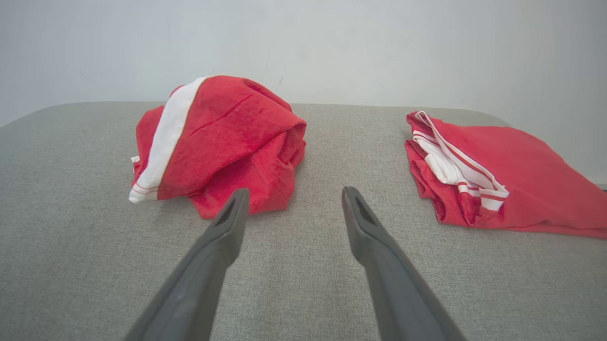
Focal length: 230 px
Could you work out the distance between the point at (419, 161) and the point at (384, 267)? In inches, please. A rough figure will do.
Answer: ~9 inches.
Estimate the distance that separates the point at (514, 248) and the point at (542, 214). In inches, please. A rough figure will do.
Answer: ~2 inches.
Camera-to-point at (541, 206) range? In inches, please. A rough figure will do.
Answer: ~8 inches.
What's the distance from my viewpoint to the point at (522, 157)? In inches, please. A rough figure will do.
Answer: ~10 inches.
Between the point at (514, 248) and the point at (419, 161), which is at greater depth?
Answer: The point at (419, 161).
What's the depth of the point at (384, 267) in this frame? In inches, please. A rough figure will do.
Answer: ~3 inches.
